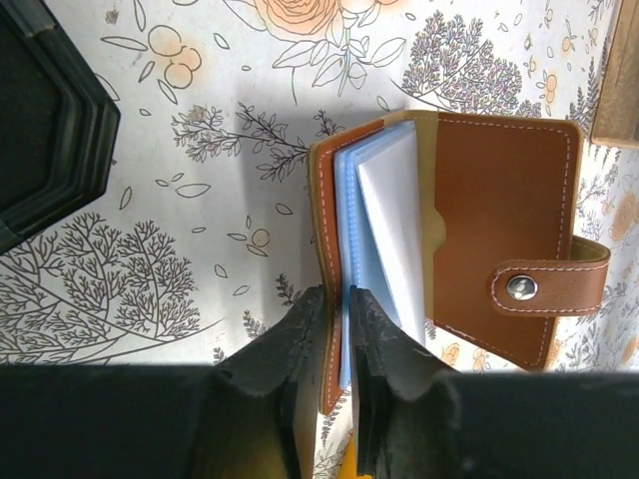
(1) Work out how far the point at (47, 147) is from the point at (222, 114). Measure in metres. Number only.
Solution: 0.074
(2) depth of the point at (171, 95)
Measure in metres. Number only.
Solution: 0.134
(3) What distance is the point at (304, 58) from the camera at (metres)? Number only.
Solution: 0.155
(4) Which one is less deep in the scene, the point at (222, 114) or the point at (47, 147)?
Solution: point at (47, 147)
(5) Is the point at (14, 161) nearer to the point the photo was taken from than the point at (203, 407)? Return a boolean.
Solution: False
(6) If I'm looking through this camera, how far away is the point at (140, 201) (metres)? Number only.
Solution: 0.137
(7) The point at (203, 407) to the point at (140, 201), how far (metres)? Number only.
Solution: 0.116
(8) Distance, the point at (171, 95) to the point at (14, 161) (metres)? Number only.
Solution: 0.067
